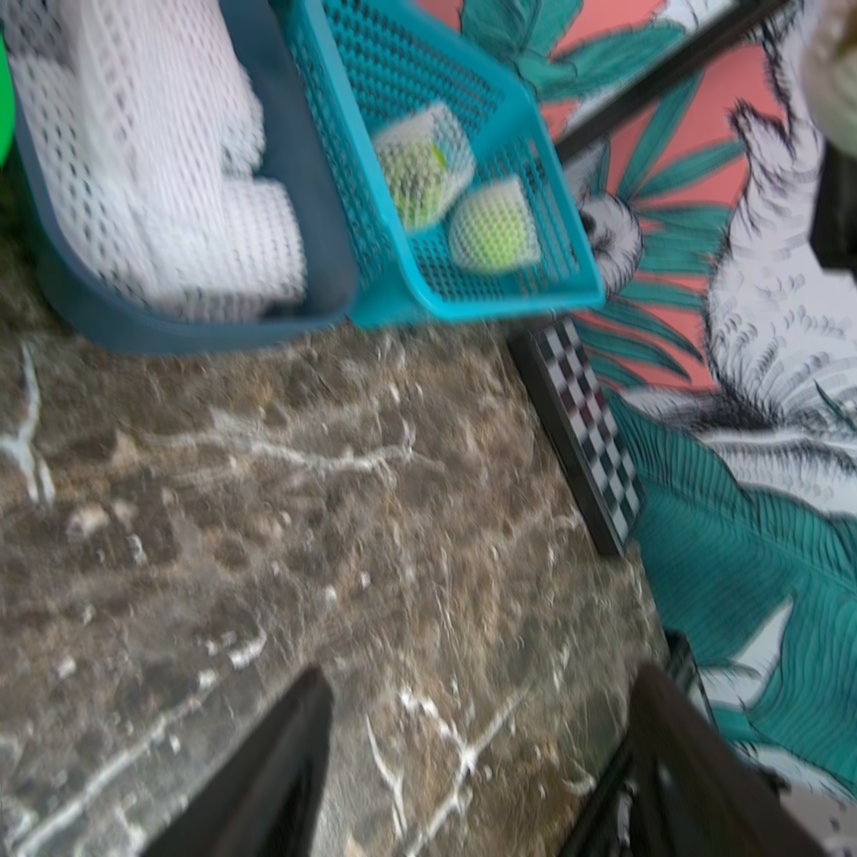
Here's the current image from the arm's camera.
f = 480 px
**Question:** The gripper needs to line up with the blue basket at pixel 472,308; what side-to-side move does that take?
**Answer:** 3 millimetres left

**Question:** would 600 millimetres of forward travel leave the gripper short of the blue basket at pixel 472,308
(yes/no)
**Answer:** no

